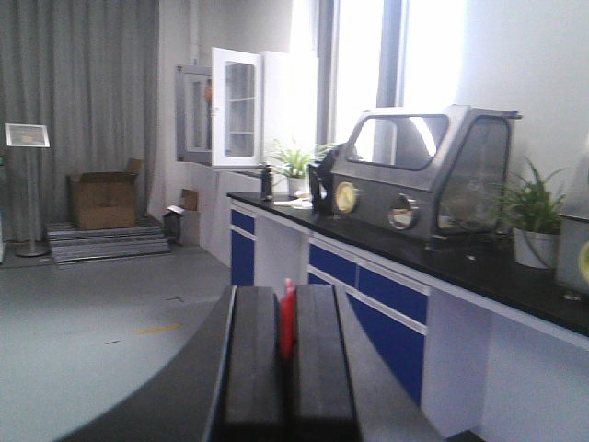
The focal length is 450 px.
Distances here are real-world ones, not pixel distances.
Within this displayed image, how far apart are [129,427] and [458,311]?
1703mm

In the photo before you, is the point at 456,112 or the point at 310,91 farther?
the point at 310,91

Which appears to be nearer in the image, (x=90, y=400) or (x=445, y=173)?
(x=445, y=173)

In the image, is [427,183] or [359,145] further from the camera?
[359,145]

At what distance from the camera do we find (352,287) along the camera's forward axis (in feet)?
6.315

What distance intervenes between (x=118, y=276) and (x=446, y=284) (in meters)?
2.704

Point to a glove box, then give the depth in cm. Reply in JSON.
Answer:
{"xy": [423, 175], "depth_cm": 175.9}

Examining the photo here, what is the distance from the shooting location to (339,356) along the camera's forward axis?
8.8cm

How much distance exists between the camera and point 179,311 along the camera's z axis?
285.3 cm

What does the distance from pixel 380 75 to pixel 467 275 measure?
1802 millimetres

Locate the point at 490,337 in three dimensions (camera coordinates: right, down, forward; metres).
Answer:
(0.767, 0.501, 1.699)

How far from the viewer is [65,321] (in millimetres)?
2673

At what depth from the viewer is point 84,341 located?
244.1cm

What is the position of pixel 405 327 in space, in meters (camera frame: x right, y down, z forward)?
(0.444, 0.455, 1.658)

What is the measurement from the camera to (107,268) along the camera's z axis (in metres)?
3.651

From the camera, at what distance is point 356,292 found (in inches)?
74.69

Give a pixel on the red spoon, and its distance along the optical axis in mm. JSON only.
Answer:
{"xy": [288, 323], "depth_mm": 98}

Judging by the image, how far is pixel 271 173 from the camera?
9.014 ft

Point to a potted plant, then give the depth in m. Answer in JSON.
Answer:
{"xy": [529, 215], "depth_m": 1.528}

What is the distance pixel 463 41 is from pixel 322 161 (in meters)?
0.868
